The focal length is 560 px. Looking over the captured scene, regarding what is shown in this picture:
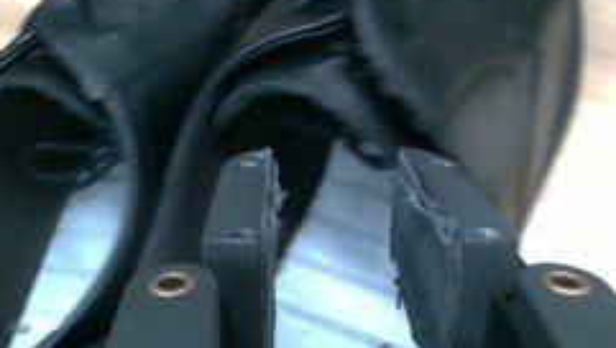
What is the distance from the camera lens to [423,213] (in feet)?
0.294

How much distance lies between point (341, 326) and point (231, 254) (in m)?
0.130

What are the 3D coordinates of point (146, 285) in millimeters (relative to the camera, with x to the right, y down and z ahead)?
(-21, 14, 71)

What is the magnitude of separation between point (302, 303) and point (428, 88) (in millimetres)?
118

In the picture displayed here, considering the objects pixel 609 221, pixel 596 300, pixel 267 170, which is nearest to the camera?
pixel 596 300

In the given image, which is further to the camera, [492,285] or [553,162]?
[553,162]

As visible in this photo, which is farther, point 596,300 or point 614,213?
point 614,213

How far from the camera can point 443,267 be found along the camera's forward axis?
0.081 meters

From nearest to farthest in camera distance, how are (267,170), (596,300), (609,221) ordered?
(596,300), (267,170), (609,221)

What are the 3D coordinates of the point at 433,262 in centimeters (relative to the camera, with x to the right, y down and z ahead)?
(1.9, 1.3, 8.5)

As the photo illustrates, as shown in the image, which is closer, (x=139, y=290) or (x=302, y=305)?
(x=139, y=290)

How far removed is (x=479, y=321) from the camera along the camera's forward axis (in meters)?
0.079

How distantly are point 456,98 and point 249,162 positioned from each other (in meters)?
0.045

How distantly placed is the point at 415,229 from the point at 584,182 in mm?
130

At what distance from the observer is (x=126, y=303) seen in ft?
0.222

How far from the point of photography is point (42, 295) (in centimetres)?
22.2

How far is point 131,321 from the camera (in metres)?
0.065

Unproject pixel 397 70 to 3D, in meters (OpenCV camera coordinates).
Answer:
(0.016, -0.019, 0.103)

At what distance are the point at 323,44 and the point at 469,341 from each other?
0.207ft

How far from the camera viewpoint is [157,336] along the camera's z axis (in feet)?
0.205

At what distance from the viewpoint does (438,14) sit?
0.121 metres

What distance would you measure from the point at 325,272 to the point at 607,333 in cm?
14.6

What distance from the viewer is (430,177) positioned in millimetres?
92
